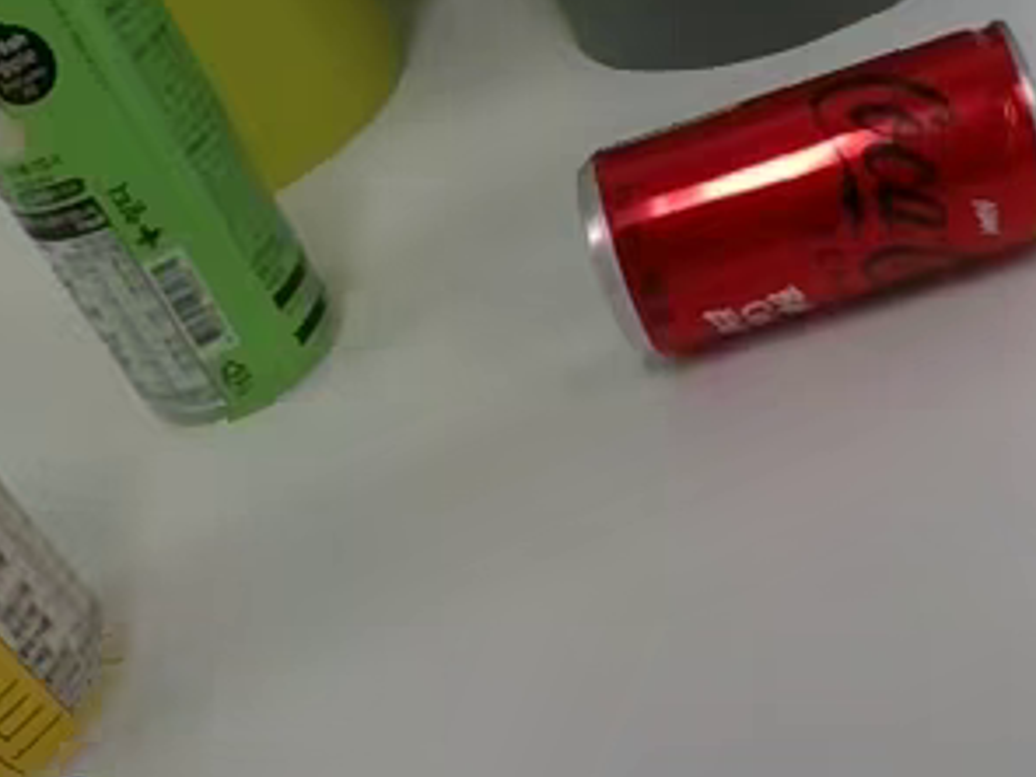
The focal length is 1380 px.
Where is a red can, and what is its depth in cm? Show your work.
Pixel: (901, 169)
Opposite edges: (786, 93), (855, 299)
Apparent span = √((855 - 786)² + (299 - 93)²) = 217 px
True span ≈ 5.0 cm
Depth = focal length × true span / apparent span = 1380 × 5.0 / 217 = 31.8 cm
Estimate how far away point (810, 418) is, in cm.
31.0
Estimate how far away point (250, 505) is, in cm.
36.0
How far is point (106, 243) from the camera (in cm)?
35.5
